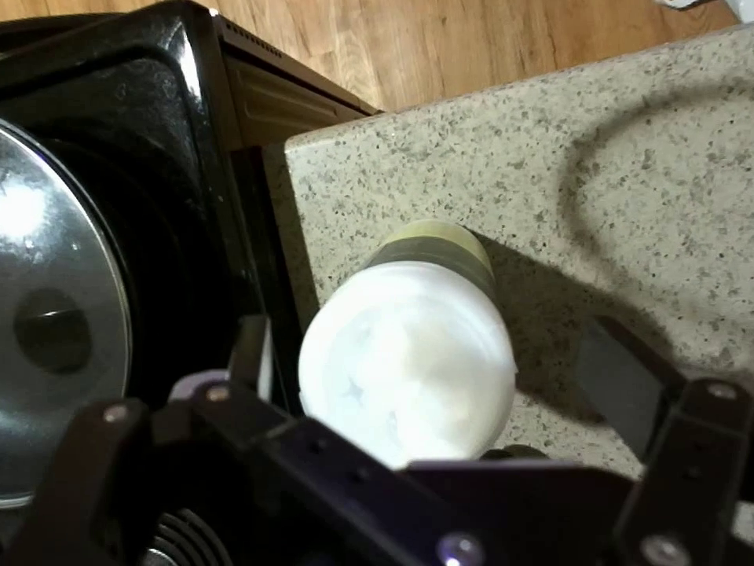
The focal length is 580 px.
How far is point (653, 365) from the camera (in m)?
0.130
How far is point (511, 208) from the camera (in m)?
0.398
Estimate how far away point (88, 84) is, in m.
0.391
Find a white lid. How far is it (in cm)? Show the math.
Location: (408, 370)
Edges: (324, 306), (504, 422)
Size in the image = sqrt((504 - 324)**2 + (422 - 306)**2) = 214 px
Actual size ~ 8.0 cm
Distance from the camera = focal length * actual size / size in the image = 580 * 8.0 / 214 = 21.7 cm
